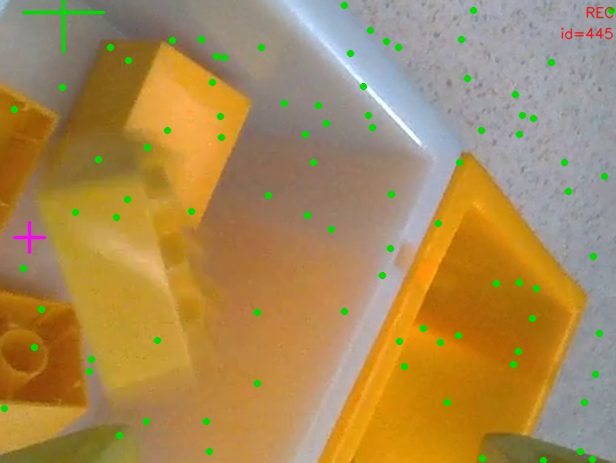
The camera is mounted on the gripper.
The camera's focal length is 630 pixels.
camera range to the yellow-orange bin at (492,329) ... 26 centimetres.
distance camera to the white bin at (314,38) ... 13 centimetres.
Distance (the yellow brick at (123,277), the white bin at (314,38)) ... 7 centimetres.
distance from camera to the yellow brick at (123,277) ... 15 centimetres.
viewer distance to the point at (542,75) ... 34 centimetres.
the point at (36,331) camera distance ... 16 centimetres.
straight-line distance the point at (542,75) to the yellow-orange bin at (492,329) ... 16 centimetres.
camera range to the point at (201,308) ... 16 centimetres.
